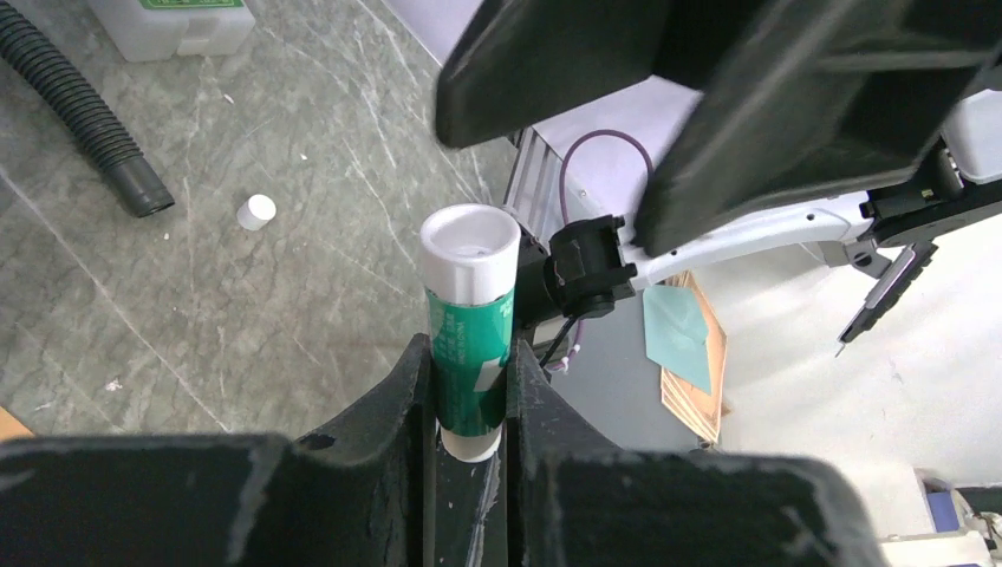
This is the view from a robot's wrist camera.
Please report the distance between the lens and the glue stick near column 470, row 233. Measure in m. ~0.10m
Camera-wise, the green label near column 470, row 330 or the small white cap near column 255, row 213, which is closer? The green label
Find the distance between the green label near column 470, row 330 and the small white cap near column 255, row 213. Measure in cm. ~31cm
